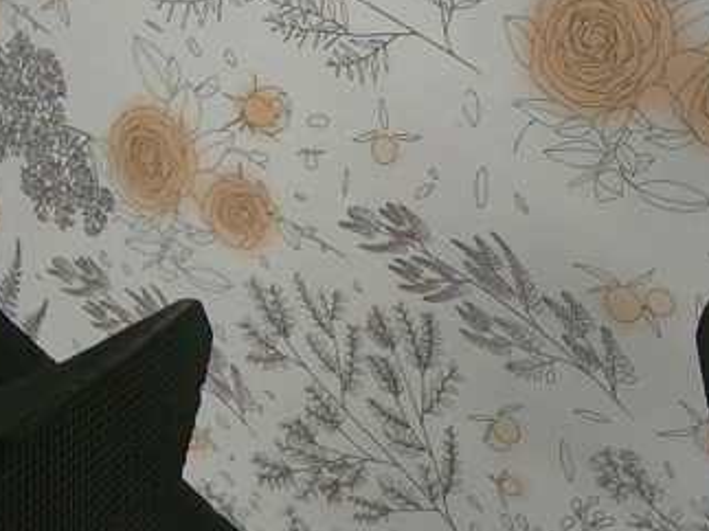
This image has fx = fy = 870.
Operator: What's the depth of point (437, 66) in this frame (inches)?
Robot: 10.2 inches
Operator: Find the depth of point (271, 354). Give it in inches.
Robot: 12.7 inches
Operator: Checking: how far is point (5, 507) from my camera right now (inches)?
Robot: 3.5 inches
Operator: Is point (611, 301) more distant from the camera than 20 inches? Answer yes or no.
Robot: no
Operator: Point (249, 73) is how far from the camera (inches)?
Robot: 11.6 inches
